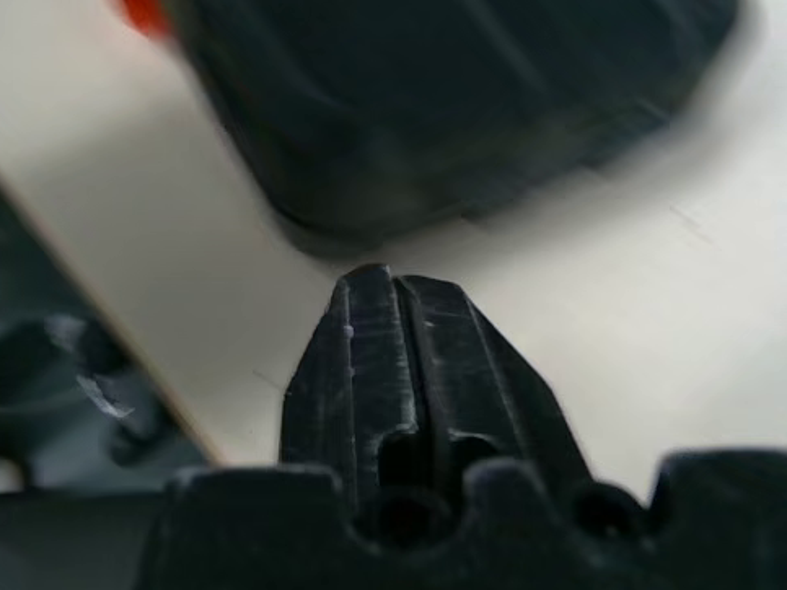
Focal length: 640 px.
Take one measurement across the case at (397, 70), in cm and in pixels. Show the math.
True size: about 15.1 cm
Endpoints: (194, 70), (706, 70)
Size in the image = 706 - 194 = 512 px
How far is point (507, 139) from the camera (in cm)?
16.8
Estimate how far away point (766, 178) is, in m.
0.22
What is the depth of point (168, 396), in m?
0.19
